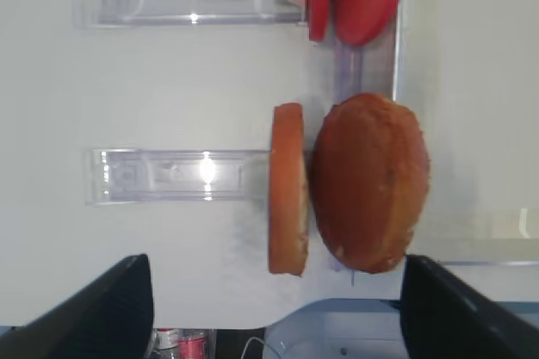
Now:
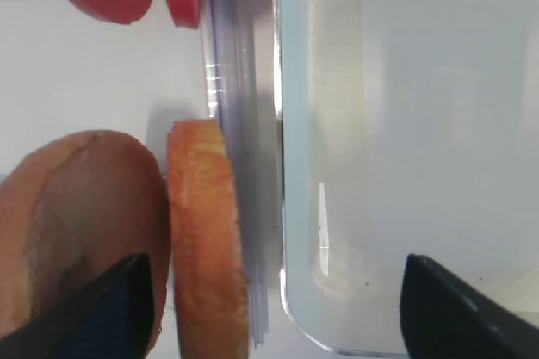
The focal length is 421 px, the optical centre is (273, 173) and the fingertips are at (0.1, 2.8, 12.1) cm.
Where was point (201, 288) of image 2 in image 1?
[410, 160]
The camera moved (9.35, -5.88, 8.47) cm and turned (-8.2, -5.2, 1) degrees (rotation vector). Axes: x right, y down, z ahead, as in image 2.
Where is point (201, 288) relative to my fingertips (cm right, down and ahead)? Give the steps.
In image 1: (410, 160)
Lens distortion: small
With the camera's turn undone = (410, 160) rotated by (8.2, 5.2, -1) degrees = (455, 95)
Parallax in x = 455 - 201 = 254 px
Pixels from centre = 455 - 273 = 182 px
Depth = (focal length * move right - pixels from centre * move ahead) / parallax = (421 * 9.35 - 182 * 8.47) / 254 = (3936.35 - 1541.54) / 254 = 2394.81 / 254 = 9.4 cm
Right of the camera = (x - centre x) * depth / focal length = (201 - 273) * 9.4 / 421 = -1.6 cm
Down from the camera = (y - centre y) * depth / focal length = (288 - 173) * 9.4 / 421 = 2.6 cm
Offset = (right, down, depth) - fingertips = (-1.6, 2.6, 9.4) - (0.1, 2.8, 12.1) = (-1.7, -0.2, -2.7) cm
Between the fingers? maybe
